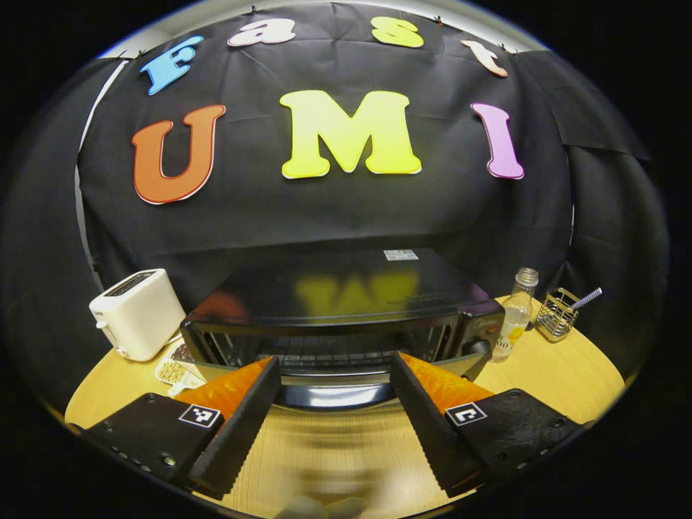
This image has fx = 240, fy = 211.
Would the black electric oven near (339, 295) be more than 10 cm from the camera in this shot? Yes.
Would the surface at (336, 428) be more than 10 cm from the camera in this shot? Yes.
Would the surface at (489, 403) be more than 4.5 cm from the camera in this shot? Yes.
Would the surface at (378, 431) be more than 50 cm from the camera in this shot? No.
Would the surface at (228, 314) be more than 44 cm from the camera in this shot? No.
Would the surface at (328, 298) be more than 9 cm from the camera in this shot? Yes.
